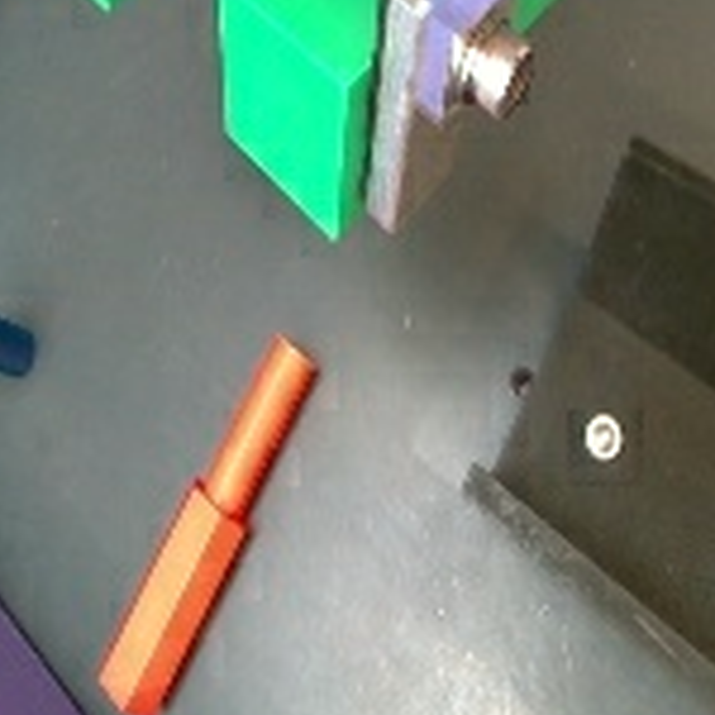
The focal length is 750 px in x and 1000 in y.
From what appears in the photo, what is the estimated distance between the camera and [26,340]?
0.910 feet

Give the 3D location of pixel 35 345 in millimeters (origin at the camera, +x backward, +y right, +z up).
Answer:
(-282, -126, 3)

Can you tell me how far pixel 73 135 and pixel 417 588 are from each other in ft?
0.621

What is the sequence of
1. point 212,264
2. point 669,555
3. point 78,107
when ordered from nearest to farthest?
point 669,555, point 212,264, point 78,107

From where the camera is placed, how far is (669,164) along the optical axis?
0.204 meters

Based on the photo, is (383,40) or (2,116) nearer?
(383,40)

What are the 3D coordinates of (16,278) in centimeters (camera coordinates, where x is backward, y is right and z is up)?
(-28.9, -13.8, 2.3)

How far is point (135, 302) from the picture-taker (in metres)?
0.275

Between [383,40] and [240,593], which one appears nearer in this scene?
[383,40]

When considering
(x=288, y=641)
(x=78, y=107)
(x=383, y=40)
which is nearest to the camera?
(x=383, y=40)

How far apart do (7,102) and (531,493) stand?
24.3 cm

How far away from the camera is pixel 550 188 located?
0.806 feet

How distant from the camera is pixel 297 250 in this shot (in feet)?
0.863

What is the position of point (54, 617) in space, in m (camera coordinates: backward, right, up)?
(-0.264, -0.108, -0.070)

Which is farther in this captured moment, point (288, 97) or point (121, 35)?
point (121, 35)

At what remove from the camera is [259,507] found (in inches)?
9.94

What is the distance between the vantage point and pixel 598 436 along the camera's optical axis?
0.222 meters

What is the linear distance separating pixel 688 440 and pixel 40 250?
0.235 m

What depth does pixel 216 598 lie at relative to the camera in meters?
0.251

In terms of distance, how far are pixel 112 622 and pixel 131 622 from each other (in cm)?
2.8

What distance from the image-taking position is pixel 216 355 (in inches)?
10.40

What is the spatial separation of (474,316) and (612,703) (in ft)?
0.299

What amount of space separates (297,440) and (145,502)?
5.8 centimetres
